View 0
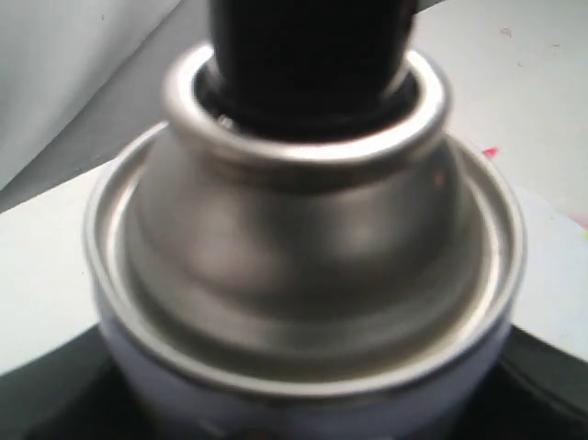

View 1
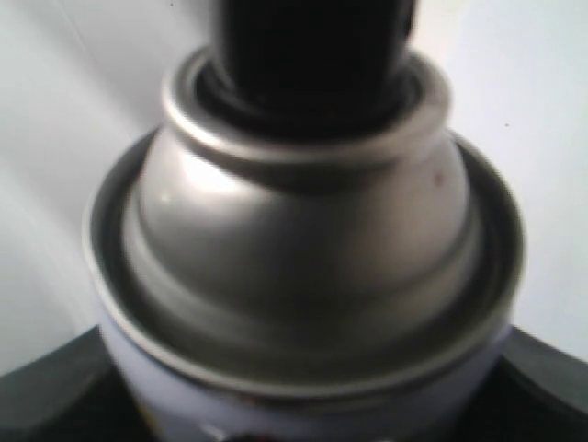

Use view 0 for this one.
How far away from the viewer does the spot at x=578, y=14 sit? 617 mm
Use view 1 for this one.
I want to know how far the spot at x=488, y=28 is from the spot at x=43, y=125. 650 mm
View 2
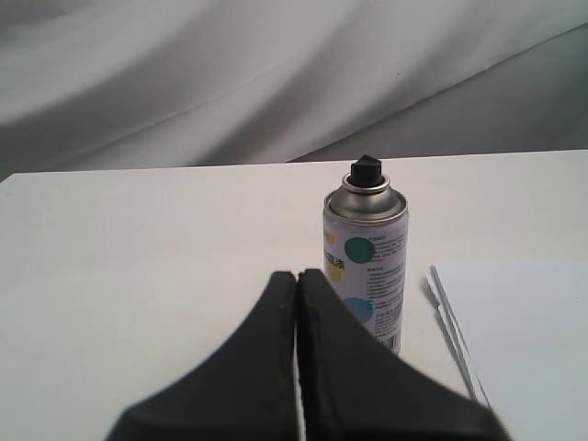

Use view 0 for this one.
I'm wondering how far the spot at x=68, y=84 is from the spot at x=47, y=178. 197 mm
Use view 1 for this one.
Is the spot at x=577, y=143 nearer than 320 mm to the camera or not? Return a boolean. True
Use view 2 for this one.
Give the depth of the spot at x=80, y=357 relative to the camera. 380 mm
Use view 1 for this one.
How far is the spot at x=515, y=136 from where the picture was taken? 201 mm
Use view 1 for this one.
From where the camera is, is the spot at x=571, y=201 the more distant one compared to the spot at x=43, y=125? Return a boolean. False
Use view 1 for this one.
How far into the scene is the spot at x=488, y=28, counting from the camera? 216 mm
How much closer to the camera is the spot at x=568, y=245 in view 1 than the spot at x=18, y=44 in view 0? 490 mm
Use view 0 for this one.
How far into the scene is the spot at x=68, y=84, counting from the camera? 749 mm
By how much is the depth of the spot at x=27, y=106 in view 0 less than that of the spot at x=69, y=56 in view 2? 139 mm
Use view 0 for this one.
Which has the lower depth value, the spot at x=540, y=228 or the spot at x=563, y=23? The spot at x=540, y=228
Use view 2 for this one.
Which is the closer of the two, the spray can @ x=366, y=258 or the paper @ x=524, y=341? The spray can
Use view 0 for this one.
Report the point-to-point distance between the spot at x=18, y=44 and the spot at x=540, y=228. 723 mm
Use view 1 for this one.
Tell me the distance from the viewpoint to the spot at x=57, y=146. 695 mm
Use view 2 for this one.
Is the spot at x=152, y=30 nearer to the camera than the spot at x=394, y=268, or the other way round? The spot at x=394, y=268
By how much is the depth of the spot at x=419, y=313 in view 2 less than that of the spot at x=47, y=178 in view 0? 446 mm
